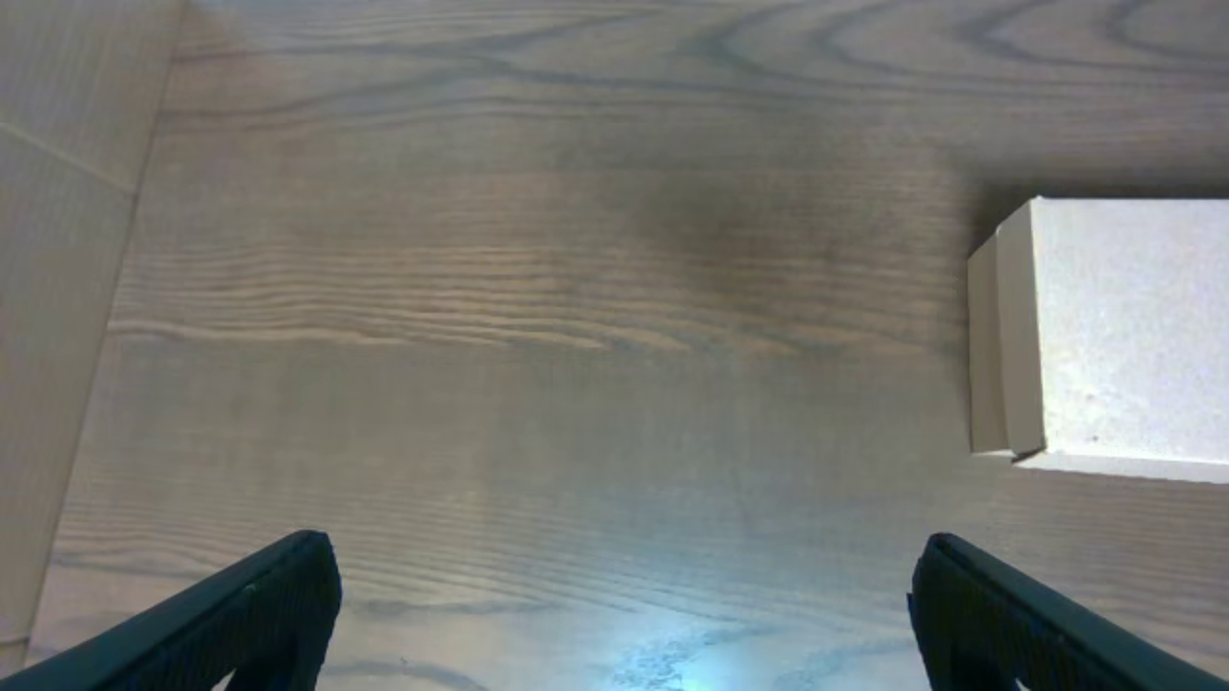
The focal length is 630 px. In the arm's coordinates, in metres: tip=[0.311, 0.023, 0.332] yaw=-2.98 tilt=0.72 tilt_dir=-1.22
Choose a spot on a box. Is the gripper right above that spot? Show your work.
Box: at (1099, 271)
Going straight down, the gripper lands at: (696, 518)
Error right in the picture ≈ 0.212 m
Error up in the picture ≈ 0.128 m
Picture right, in the arm's axes = (cos(yaw), sin(yaw)) = (cos(-2.98), sin(-2.98)) = (-0.987, -0.161)
Picture up, in the arm's axes = (-sin(yaw), cos(yaw)) = (0.161, -0.987)
Move = error right · picture right + error up · picture up = 0.212 · (-0.987, -0.161) + 0.128 · (0.161, -0.987) = (-0.189, -0.160) m
Goal = tip + move = (0.311, 0.023) + (-0.189, -0.160) = (0.122, -0.137) m
Distance to move = √((-0.189)² + (-0.160)²) = 0.248 m
Lined up (within 0.02 m)? 0.248 ≥ 0.02, so no
